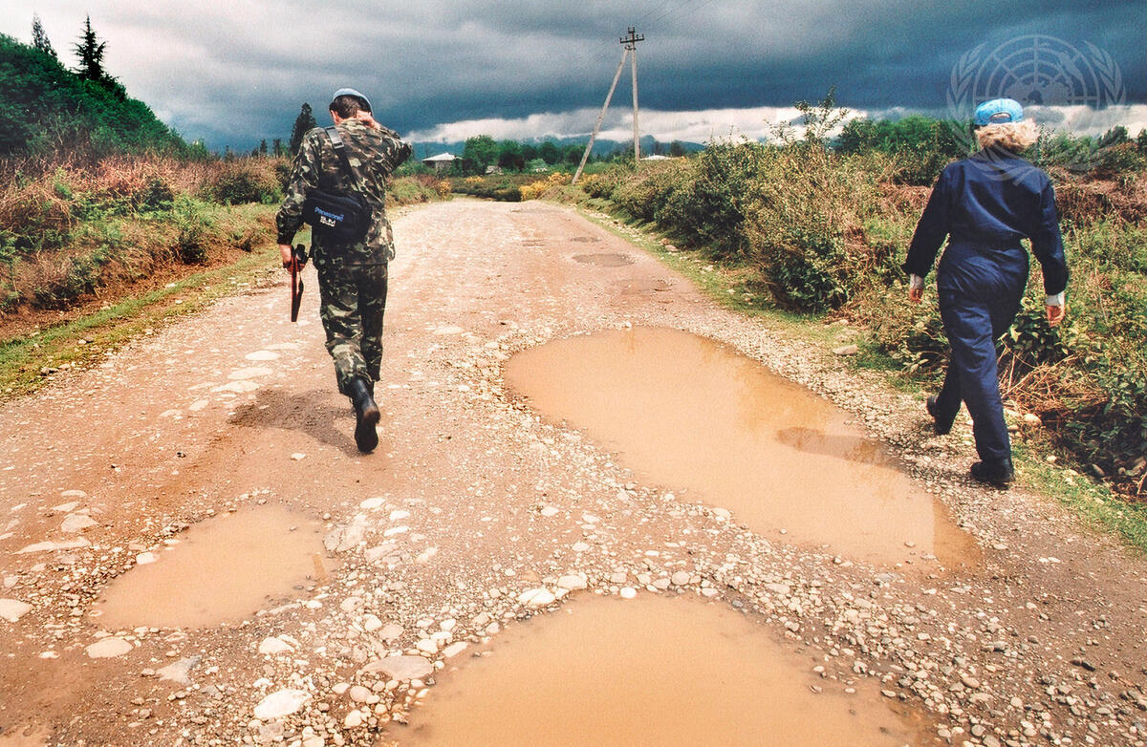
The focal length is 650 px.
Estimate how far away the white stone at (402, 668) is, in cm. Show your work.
Opposite edges: (363, 670), (432, 666)
Real size ≈ 23.9 cm
Size in pixels = √((432 − 363)² + (670 − 666)²) = 69 px
Distance from the camera = focal length × real size / size in pixels = 650 × 23.9 / 69 = 225.1 cm
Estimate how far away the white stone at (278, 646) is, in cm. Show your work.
Opposite edges: (258, 649), (294, 648)
Real size ≈ 12.8 cm
Size in pixels = √((294 − 258)² + (649 − 648)²) = 36 px
Distance from the camera = focal length × real size / size in pixels = 650 × 12.8 / 36 = 231.1 cm
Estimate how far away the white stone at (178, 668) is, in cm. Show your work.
Opposite edges: (157, 675), (201, 657)
Real size ≈ 16.0 cm
Size in pixels = √((201 − 157)² + (675 − 657)²) = 48 px
Distance from the camera = focal length × real size / size in pixels = 650 × 16.0 / 48 = 216.7 cm
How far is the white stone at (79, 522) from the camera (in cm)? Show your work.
Opposite edges: (61, 530), (93, 519)
Real size ≈ 15.9 cm
Size in pixels = √((93 − 61)² + (530 − 519)²) = 34 px
Distance from the camera = focal length × real size / size in pixels = 650 × 15.9 / 34 = 304.0 cm
